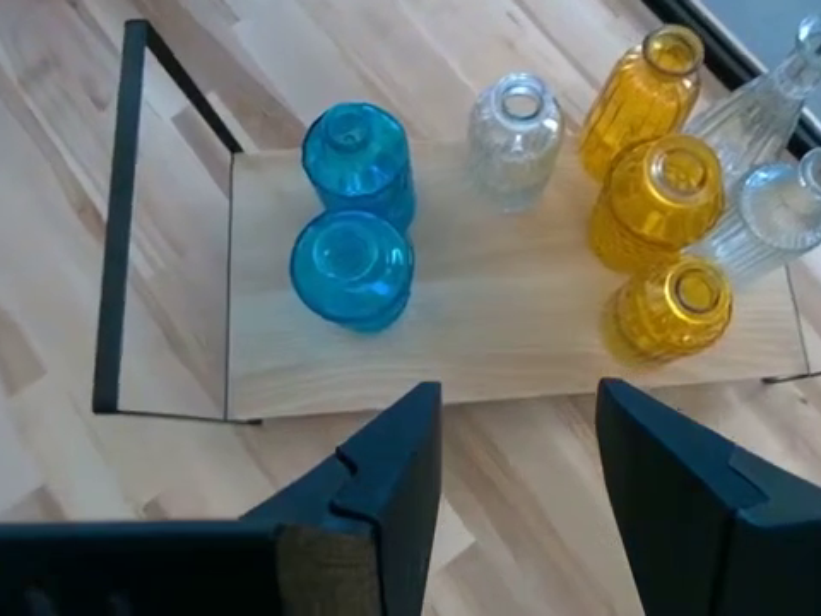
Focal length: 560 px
Operator: Is the strip of image to the left of the yellow vase at (669, 308) wider than the strip to its right?
1. no
2. yes
Robot: 2.
Operator: If the screen darkens row by row starting at the bottom, which of the amber vase at (661, 195) or the yellow vase at (669, 308) goes dark first?
1. the yellow vase
2. the amber vase
Robot: 1.
Operator: From the camera's view, which way, right or left, would the gripper need to slide to meet the amber vase at (661, 195)?
1. right
2. left
Robot: 1.
